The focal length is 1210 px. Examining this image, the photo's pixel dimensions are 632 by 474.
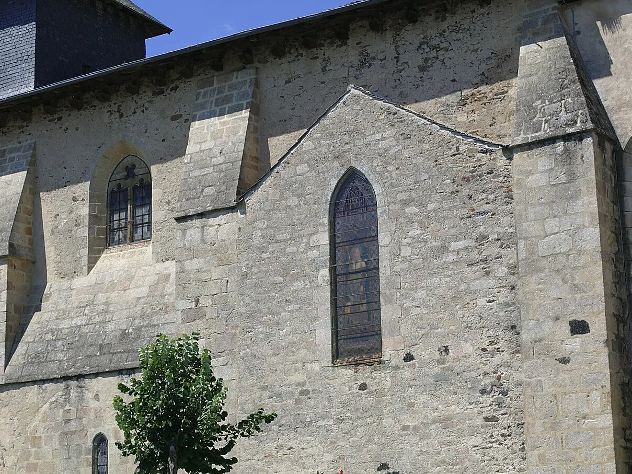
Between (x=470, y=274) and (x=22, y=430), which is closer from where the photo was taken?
(x=470, y=274)

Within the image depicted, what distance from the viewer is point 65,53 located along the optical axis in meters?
23.9

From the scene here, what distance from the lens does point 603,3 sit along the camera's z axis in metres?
15.3

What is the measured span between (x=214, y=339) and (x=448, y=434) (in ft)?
12.4

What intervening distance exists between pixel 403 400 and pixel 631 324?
2.87 metres

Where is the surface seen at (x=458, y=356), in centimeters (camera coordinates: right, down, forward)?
(172, 144, 1488)

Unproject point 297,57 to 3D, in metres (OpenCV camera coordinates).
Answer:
(-0.27, -2.61, 17.60)

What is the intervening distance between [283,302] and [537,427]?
3.94 metres

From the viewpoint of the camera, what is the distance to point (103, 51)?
24985 mm

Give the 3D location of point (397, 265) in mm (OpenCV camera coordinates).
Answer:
(1039, 366, 15619)

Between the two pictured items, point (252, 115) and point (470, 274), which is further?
point (252, 115)

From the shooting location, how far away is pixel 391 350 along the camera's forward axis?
15.4 meters

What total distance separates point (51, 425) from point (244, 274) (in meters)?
4.03

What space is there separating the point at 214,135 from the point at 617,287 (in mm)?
6445

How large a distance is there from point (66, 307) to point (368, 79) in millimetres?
6161

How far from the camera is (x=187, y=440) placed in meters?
14.6

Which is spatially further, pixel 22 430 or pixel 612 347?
pixel 22 430

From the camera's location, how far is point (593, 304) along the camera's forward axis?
14.0 meters

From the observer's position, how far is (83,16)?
24640 mm

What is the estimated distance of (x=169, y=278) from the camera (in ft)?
59.6

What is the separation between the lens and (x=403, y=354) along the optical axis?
15276mm
